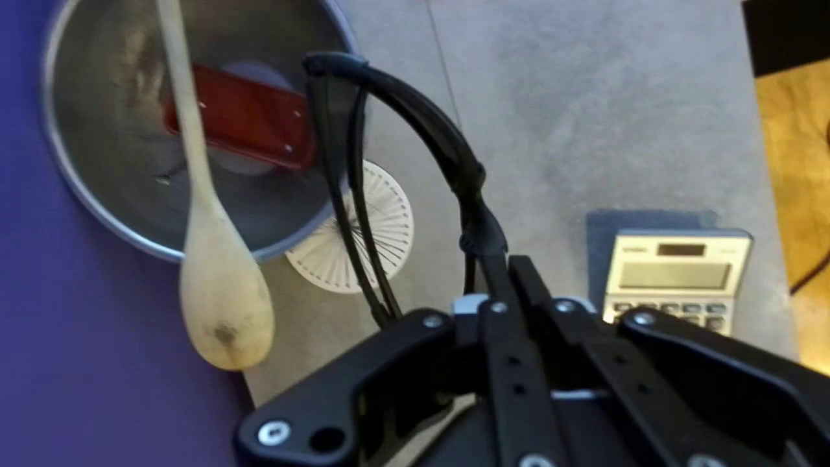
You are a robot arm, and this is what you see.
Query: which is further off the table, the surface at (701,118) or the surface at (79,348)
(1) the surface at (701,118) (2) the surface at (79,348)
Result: 2
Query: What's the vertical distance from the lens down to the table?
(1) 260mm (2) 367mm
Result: 2
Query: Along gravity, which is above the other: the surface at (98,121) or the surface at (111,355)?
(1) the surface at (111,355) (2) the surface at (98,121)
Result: 1
